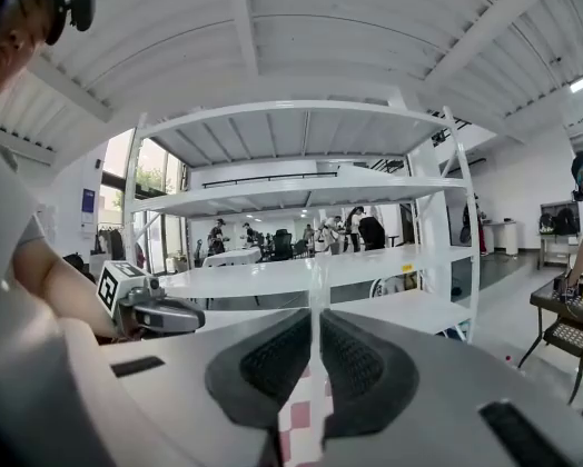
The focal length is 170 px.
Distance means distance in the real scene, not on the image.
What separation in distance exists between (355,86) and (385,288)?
1.983 meters

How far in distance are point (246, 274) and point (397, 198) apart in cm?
124.6

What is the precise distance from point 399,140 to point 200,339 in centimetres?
147.2

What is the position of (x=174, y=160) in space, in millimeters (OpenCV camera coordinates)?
(-4668, -2784, 5718)

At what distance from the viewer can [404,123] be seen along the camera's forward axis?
78.8 cm

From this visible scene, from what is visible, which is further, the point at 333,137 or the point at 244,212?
the point at 244,212

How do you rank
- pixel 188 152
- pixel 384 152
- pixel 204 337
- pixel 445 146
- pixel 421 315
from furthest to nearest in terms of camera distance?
1. pixel 445 146
2. pixel 384 152
3. pixel 188 152
4. pixel 421 315
5. pixel 204 337

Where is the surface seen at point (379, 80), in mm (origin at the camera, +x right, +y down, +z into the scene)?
(836, -1544, 1170)

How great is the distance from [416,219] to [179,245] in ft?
23.344

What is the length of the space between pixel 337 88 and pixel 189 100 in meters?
1.504

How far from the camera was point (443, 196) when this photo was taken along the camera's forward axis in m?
1.106

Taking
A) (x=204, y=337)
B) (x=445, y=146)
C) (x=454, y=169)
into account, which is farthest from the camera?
(x=454, y=169)

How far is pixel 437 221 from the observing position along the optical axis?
3.625 ft

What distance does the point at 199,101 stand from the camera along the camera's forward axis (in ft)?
4.549

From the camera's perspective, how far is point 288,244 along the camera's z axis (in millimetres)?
4573

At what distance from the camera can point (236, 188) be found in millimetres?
694

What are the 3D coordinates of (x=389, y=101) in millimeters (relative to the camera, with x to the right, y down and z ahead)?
(1033, -1453, 1344)

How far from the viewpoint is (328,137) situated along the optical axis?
3.363ft

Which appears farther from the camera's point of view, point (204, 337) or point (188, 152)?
point (188, 152)

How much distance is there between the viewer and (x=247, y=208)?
1.258 metres

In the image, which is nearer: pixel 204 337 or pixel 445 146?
pixel 204 337

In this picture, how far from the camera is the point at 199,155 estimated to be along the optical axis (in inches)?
44.55

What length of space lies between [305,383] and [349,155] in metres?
1.488
